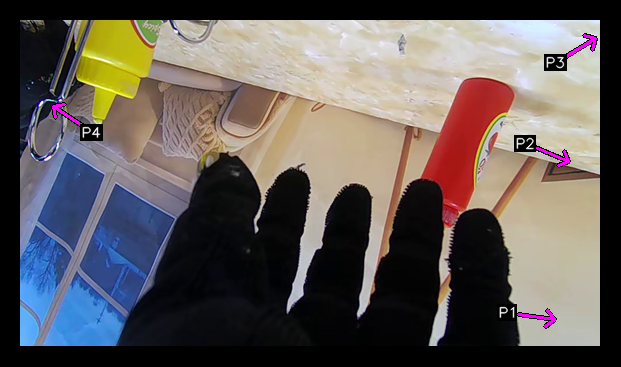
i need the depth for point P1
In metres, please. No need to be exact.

about 0.40 meters

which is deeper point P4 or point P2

point P2

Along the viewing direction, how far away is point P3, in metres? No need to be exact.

about 0.19 meters

